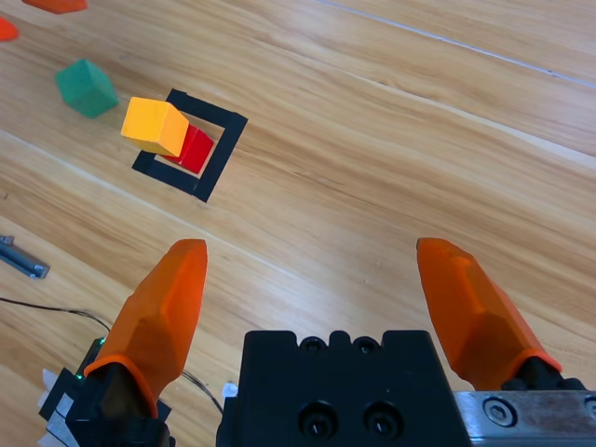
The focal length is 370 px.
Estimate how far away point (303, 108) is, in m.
0.39
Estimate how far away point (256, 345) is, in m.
0.08
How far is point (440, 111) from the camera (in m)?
0.36
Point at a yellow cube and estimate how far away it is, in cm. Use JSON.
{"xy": [154, 125], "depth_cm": 32.5}
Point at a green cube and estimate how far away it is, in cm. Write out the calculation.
Pixel: (86, 88)
Endpoints: (64, 102), (107, 77)
Apparent span = sqrt((107 - 64)^2 + (102 - 77)^2) = 50 px
Physical span ≈ 5.6 cm
Distance = focal length * physical span / apparent span = 370 * 5.6 / 50 = 41.4 cm
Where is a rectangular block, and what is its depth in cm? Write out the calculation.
Pixel: (197, 144)
Endpoints: (181, 165), (201, 132)
Apparent span = sqrt((201 - 181)^2 + (165 - 132)^2) = 39 px
Physical span ≈ 4.0 cm
Distance = focal length * physical span / apparent span = 370 * 4.0 / 39 = 37.9 cm
